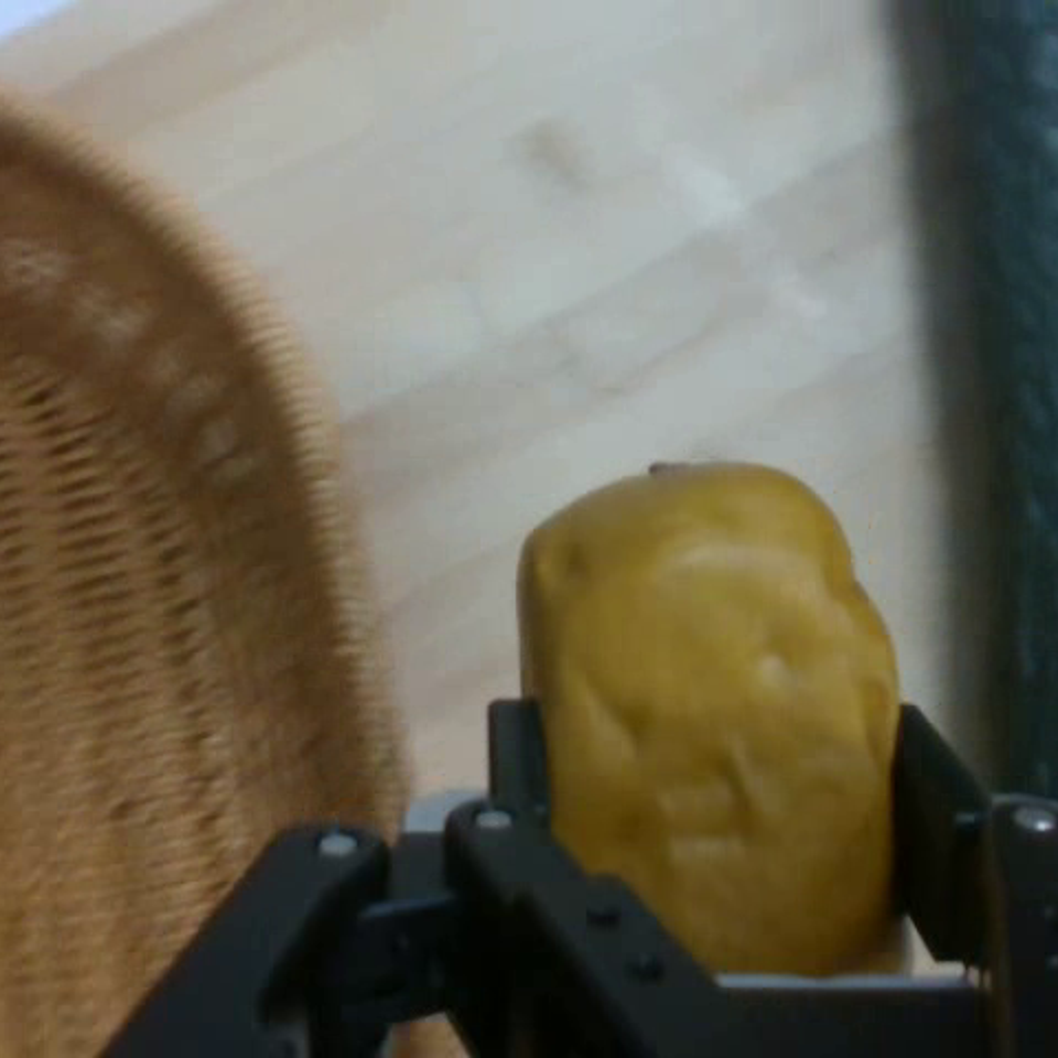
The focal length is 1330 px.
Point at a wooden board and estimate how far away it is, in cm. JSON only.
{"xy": [613, 245], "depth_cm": 35.4}
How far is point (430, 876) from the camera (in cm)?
13.5
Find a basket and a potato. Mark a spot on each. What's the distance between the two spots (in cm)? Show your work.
Basket: at (20, 664), depth ≈ 33.2 cm
Potato: at (713, 706), depth ≈ 15.4 cm
Gap across the image ≈ 14.1 cm
Depth gap = 33.2 − 15.4 = 17.8 cm
Total distance = √(gap across the image² + depth gap²) = √(14.1² + 17.8²) = 22.7 cm
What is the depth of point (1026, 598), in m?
0.326
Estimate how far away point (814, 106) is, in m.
0.358
